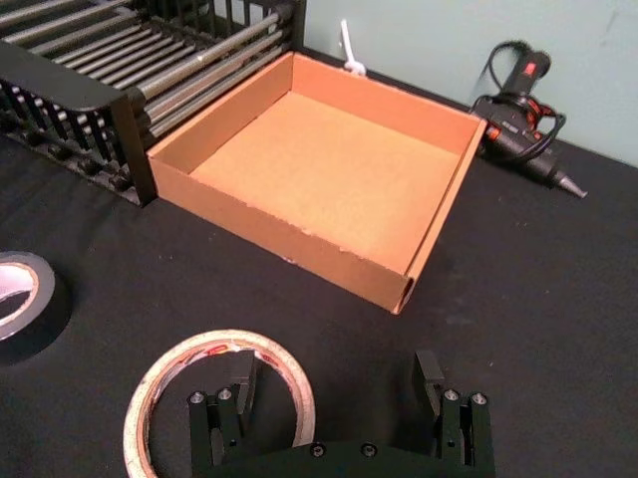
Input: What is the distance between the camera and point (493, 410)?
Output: Around 217 mm.
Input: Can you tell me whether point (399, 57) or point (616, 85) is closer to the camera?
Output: Should be point (616, 85).
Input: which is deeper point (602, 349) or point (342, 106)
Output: Point (342, 106) is more distant.
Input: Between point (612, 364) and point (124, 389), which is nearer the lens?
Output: Point (124, 389) is nearer.
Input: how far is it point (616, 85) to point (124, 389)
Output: My estimate is 468 mm.
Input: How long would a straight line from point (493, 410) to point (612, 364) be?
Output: Looks like 91 mm.
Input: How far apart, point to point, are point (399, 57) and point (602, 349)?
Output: It comes to 357 mm.
